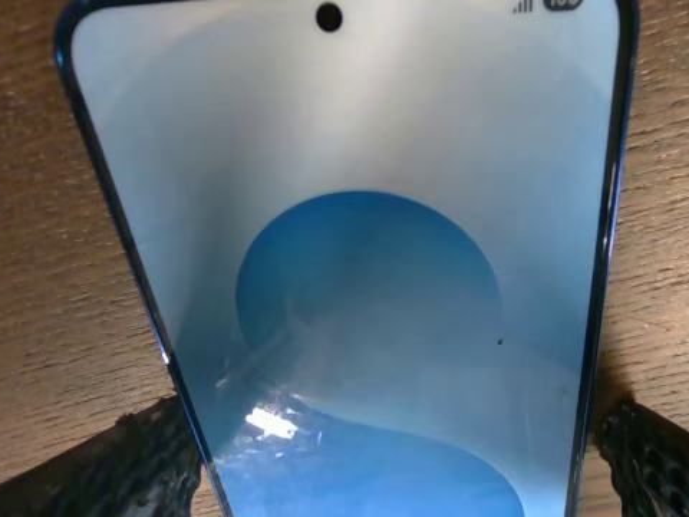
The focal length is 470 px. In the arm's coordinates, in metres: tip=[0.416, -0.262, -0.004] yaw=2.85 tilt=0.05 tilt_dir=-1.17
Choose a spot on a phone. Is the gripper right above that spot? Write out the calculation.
Phone: at (353, 150)
Going straight down, the gripper lands at: (409, 424)
Offset right in the picture ~ -0.007 m
Offset up in the picture ~ 0.056 m
Picture right, in the arm's axes = (cos(yaw), sin(yaw)) = (cos(2.85), sin(2.85)) = (-0.958, 0.287)
Picture up, in the arm's axes = (-sin(yaw), cos(yaw)) = (-0.287, -0.958)
Move = offset right * picture right + offset up * picture up = -0.007 * (-0.958, 0.287) + 0.056 * (-0.287, -0.958) = (-0.009, -0.056) m
Goal = tip + move = (0.416, -0.262) + (-0.009, -0.056) = (0.407, -0.318) m
Length of the move = sqrt((-0.009)**2 + (-0.056)**2) = 0.057 m
Lined up (within 0.02 m)? 0.057 >= 0.02, so no
